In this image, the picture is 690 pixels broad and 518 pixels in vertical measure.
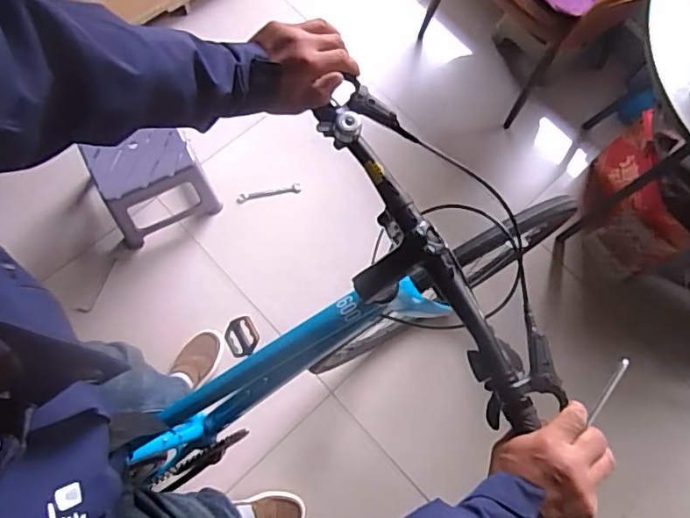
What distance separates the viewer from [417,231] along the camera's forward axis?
627 millimetres

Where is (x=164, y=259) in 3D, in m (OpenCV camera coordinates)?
(-0.514, 0.001, 1.549)

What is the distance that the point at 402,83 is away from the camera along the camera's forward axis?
2148mm

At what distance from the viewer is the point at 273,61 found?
0.621m

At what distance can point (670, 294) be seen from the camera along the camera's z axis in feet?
5.052

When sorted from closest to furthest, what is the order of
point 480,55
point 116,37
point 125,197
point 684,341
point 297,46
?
1. point 116,37
2. point 297,46
3. point 125,197
4. point 684,341
5. point 480,55

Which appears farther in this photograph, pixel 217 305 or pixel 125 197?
pixel 217 305

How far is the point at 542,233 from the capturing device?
4.167 ft

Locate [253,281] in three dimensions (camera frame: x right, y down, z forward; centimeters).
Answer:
(-26.2, 6.4, 156.0)

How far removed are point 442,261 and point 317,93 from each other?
243 millimetres

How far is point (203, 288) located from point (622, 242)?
3.848 ft

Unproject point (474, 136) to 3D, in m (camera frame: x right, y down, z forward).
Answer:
(0.416, -0.394, 1.752)

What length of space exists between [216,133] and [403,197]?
3.655 ft

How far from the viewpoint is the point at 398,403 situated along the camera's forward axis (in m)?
1.520

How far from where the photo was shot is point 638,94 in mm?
1578

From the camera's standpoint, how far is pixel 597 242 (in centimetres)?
156.4

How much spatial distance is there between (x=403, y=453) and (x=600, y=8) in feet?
3.948

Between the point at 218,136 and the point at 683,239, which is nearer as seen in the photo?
the point at 683,239

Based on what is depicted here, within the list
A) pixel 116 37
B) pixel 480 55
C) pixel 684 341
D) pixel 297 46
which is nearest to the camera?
pixel 116 37

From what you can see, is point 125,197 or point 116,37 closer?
point 116,37

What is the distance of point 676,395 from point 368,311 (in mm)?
1151

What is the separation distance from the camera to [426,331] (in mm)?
1523

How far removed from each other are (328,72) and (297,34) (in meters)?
0.055
